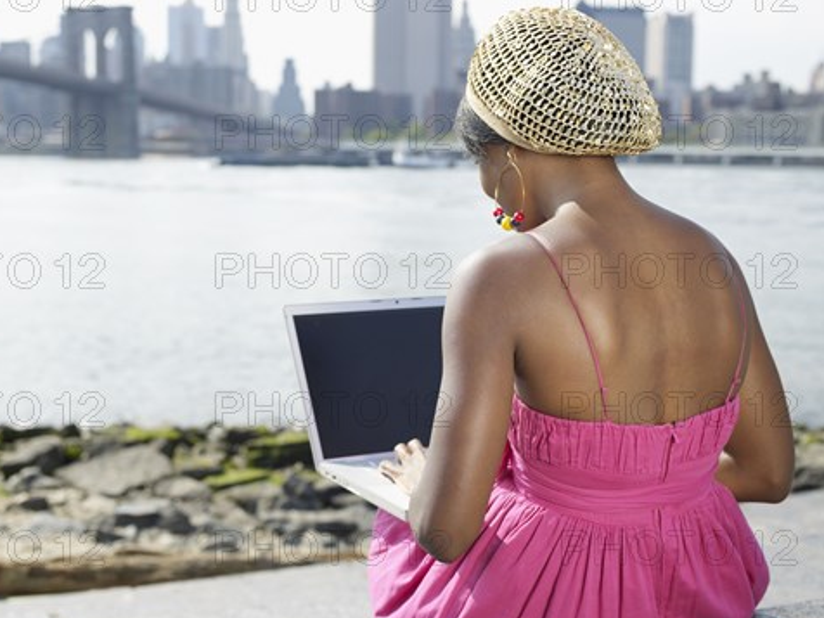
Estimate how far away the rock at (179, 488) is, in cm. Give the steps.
Endpoints: (152, 487), (212, 492)
True span ≈ 24.6 cm
Span in the image = √((212 - 152)² + (492 - 487)²) = 60 px
Focal length ≈ 1370 px
Distance = focal length · true span / span in the image = 1370 · 24.6 / 60 = 561.7 cm
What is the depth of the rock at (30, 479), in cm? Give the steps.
Endpoints: (6, 485), (59, 480)
True span ≈ 23.5 cm
Span in the image = √((59 - 6)² + (485 - 480)²) = 53 px
Distance = focal length · true span / span in the image = 1370 · 23.5 / 53 = 607.5 cm
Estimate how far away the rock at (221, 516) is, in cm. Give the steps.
Endpoints: (192, 521), (258, 521)
True span ≈ 24.2 cm
Span in the image = 258 - 192 = 66 px
Distance = focal length · true span / span in the image = 1370 · 24.2 / 66 = 502.3 cm
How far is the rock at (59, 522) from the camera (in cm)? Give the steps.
Endpoints: (26, 523), (84, 524)
True span ≈ 21.0 cm
Span in the image = √((84 - 26)² + (524 - 523)²) = 58 px
Distance = focal length · true span / span in the image = 1370 · 21.0 / 58 = 496.0 cm
